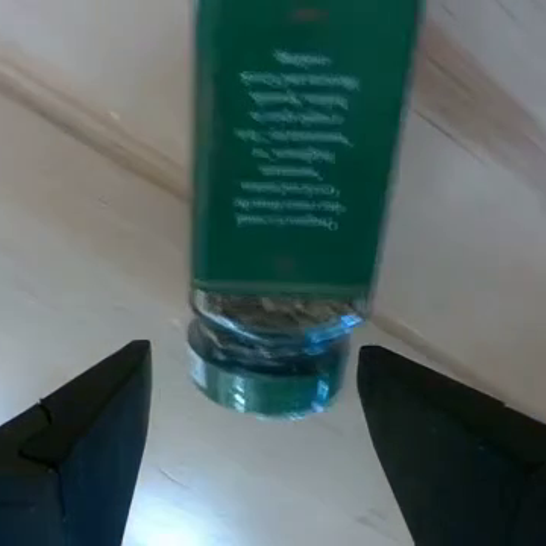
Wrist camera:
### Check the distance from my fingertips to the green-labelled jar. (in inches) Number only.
1.6

